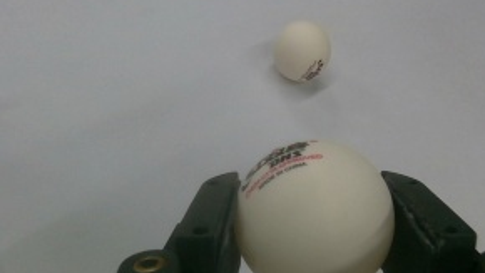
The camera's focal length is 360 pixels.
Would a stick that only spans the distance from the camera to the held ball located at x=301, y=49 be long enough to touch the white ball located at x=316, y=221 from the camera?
yes
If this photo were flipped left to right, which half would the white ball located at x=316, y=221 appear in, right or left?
left
